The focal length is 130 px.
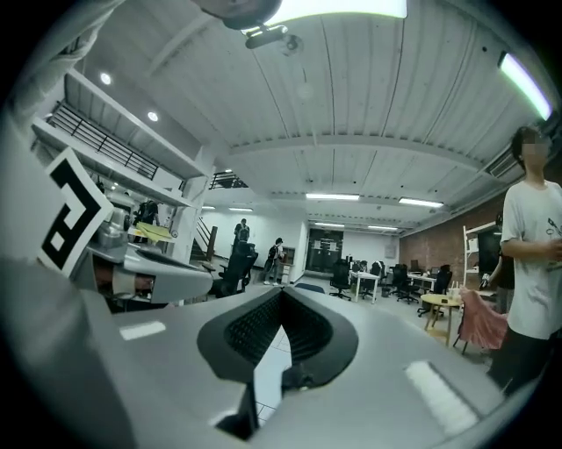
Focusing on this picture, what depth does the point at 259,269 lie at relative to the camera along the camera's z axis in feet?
15.744

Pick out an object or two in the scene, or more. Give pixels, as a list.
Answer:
- cloth (441,398)

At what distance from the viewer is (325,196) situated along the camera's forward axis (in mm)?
2816

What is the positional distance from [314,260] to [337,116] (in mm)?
4958

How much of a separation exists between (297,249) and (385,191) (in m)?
3.259

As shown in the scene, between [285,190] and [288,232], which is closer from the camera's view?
[285,190]

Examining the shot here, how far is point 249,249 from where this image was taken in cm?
173.3

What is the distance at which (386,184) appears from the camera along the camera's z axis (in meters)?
2.485

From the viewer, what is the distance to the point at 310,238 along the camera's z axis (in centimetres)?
559.4

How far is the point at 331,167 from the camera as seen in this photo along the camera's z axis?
95.95 inches

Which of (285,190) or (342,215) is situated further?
(342,215)

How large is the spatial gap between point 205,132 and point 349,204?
4094mm

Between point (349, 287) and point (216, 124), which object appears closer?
point (216, 124)

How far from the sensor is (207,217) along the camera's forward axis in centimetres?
574.3

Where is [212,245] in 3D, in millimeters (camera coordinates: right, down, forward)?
(-2574, 815, 4417)

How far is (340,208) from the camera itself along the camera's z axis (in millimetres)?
4309

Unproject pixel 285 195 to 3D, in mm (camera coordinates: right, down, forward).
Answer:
(75, -867, 3980)

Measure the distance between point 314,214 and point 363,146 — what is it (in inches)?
148.31
